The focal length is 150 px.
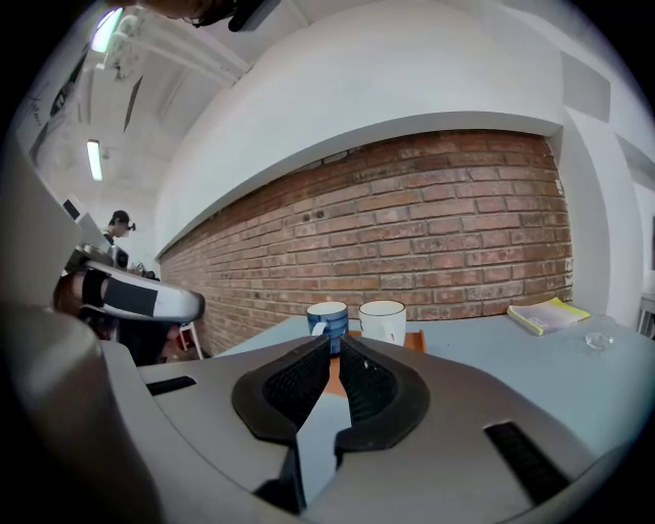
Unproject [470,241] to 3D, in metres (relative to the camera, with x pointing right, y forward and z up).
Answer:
(0.449, 0.403, 0.067)

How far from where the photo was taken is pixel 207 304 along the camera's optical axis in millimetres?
1145

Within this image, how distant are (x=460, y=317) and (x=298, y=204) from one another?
2.567ft

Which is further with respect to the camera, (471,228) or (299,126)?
(299,126)

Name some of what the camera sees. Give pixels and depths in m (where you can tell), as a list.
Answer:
- brick wall (441, 224): 0.441 m
- yellow book (549, 314)

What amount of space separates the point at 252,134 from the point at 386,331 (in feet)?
3.23

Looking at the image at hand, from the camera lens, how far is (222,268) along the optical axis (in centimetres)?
97.5

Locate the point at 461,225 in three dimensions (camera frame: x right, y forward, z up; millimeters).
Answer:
(421, 414, 117)

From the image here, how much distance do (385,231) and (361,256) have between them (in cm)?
12.2

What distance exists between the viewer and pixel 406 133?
41.4cm

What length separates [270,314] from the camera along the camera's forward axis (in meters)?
0.78

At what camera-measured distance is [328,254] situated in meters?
0.62

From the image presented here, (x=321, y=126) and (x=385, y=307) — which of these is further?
(x=321, y=126)

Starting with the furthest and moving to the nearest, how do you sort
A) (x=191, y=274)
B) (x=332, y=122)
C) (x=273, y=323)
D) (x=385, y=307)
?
(x=191, y=274)
(x=273, y=323)
(x=332, y=122)
(x=385, y=307)

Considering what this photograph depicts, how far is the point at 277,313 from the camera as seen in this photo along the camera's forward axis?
753 mm

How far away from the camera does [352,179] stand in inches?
22.02

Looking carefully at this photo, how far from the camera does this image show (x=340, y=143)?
47.7 centimetres

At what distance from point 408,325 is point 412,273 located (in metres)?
0.18
